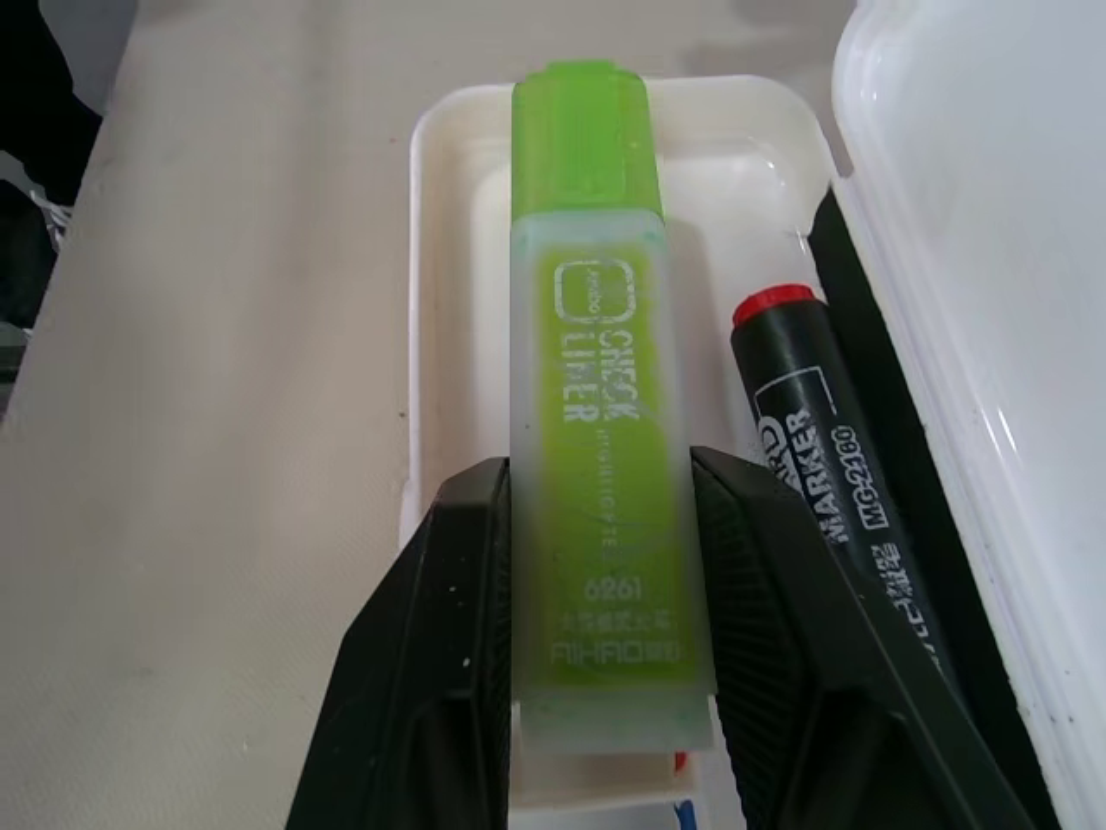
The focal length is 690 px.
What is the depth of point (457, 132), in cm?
15.3
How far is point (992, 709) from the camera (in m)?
0.10
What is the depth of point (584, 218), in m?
0.10
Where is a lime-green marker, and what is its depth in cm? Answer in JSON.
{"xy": [612, 644], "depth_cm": 8.1}
